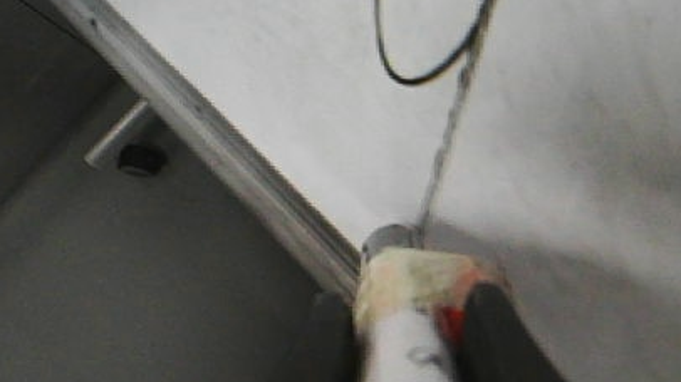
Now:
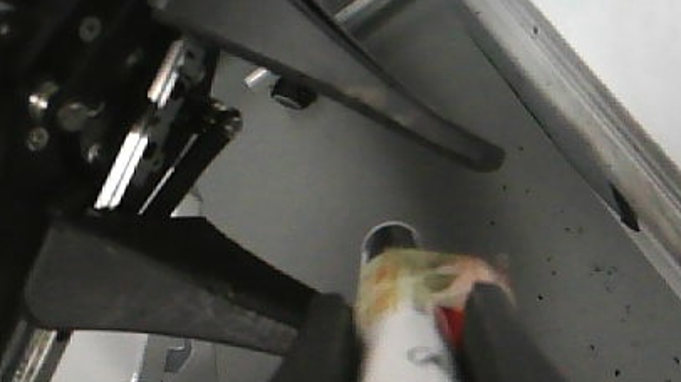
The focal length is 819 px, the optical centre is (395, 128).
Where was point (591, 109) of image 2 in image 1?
[260, 184]
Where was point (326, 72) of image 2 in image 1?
moved
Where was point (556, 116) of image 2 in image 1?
[234, 196]
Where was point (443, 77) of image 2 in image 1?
hidden
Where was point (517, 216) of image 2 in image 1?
hidden
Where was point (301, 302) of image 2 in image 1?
moved
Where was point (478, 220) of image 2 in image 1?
hidden
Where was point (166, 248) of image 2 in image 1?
moved
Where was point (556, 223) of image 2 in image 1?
hidden
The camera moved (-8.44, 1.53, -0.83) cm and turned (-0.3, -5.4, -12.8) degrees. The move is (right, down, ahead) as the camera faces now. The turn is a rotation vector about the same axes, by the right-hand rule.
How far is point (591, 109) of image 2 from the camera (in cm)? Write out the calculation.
In image 1: (260, 184)
Lens distortion: small
Without the rotation = (260, 184) rotated by (0.3, 5.4, 12.8) degrees = (329, 157)
Parallax in x = 329 - 591 = -262 px
Pixels from centre = 329 - 395 = -66 px
Depth = (focal length · move right - pixels from centre · move ahead) / parallax = (819 · (-8.44) - (-66) · (-0.83)) / (-262) = (-6912.36 - 54.78) / (-262) = -6967.14 / (-262) = 26.6 cm
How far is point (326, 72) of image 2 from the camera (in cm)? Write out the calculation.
In image 1: it moved, so can't triangulate
Estimated depth ≈ 15.5 cm
